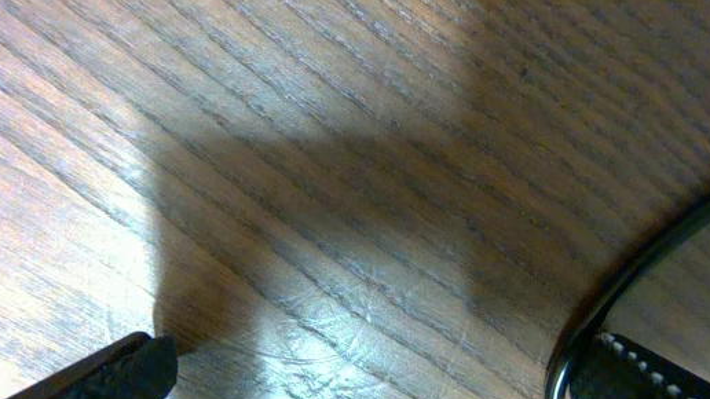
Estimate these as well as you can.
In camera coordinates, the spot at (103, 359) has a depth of 7.8 cm.
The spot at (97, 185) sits 9.1 cm from the camera.
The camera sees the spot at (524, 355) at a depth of 9.3 cm.
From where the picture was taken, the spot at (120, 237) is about 9.4 cm away.
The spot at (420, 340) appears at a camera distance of 9.4 cm.
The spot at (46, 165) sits 9.1 cm from the camera.
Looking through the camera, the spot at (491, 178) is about 8.3 cm away.
